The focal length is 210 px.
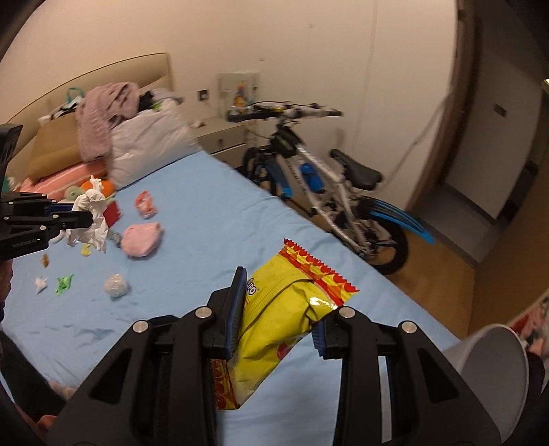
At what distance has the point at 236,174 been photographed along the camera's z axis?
888 mm

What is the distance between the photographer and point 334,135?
110.0 centimetres

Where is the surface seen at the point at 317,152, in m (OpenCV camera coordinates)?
(0.270, -0.430, 1.253)

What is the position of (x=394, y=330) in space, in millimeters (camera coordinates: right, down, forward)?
(49, 45, 67)

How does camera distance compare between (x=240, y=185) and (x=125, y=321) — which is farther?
(x=240, y=185)

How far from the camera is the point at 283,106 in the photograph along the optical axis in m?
0.748

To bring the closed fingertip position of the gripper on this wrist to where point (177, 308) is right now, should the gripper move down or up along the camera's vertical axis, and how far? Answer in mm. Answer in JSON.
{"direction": "down", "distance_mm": 170}

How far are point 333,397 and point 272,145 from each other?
1007mm

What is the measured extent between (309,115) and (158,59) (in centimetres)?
111.7

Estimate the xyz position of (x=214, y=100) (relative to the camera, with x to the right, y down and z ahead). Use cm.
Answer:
(-50.6, -103.3, 154.2)

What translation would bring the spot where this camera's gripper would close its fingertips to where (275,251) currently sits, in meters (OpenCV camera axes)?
(0.002, 0.047, 0.454)

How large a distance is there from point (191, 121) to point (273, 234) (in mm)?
1406

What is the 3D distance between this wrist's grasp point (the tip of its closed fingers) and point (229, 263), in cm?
43.8

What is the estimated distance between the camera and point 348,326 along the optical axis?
70 mm

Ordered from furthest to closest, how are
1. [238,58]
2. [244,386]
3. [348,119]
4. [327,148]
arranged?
[238,58] > [327,148] > [348,119] > [244,386]

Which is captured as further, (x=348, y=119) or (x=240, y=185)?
(x=348, y=119)

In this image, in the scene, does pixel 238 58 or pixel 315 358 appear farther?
pixel 238 58

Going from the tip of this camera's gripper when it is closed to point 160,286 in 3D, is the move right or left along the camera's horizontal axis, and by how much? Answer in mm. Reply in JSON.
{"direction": "left", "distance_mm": 295}

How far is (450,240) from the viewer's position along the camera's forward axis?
4.406 ft

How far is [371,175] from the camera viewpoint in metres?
0.749

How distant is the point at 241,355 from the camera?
80 millimetres

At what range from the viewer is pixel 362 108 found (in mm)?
894

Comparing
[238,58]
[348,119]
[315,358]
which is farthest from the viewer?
[238,58]

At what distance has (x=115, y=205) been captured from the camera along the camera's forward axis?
60.7cm

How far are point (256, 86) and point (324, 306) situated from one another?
162.2 centimetres

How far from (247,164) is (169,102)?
66.9 centimetres

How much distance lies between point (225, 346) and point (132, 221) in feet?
2.504
